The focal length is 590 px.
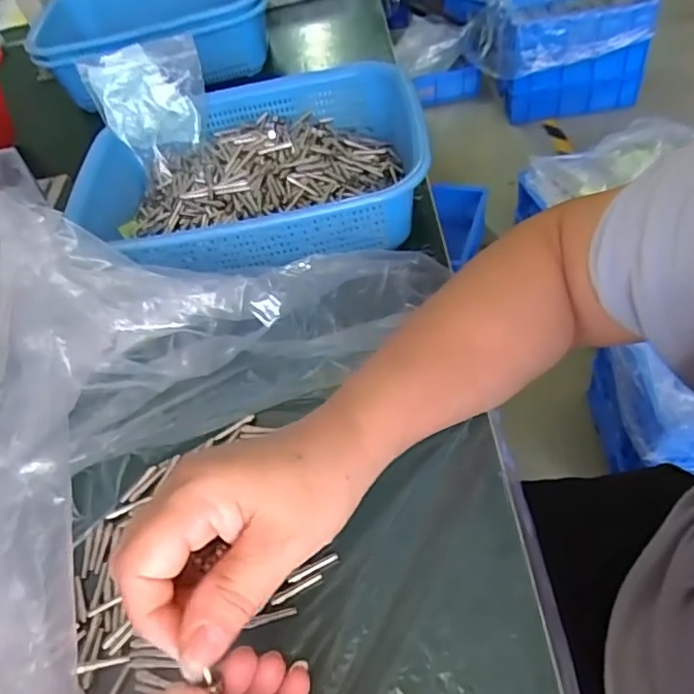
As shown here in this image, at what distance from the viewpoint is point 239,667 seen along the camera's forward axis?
0.775 feet

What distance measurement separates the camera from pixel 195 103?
0.54m

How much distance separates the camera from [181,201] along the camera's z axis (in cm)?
49.3

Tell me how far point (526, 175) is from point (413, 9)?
3.582 ft

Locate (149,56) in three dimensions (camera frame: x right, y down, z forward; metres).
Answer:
(-0.167, -0.245, 0.497)

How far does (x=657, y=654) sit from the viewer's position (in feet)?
1.26

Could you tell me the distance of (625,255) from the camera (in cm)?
32.0

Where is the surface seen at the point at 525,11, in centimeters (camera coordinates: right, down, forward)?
(51.5, -96.8, 170.6)

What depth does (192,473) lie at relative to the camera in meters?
0.24

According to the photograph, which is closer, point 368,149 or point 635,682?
point 635,682

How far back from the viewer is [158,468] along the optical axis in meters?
0.38

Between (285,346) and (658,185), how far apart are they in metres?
0.24

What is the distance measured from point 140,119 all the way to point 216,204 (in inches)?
4.70

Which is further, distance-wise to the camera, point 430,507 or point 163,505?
point 430,507

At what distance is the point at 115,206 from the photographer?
0.54 metres

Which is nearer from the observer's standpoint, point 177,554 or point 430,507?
point 177,554

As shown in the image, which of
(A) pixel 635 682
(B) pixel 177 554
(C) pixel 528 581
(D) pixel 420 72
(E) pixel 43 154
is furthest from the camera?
(D) pixel 420 72

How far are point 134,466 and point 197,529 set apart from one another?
157 millimetres

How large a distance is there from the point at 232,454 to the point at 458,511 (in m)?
0.14

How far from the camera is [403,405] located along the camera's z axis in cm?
29.6

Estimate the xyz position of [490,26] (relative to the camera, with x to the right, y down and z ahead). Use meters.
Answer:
(0.436, -0.978, 1.802)

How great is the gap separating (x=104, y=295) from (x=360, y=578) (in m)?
0.22

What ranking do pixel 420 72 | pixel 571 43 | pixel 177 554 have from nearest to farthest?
pixel 177 554 → pixel 571 43 → pixel 420 72
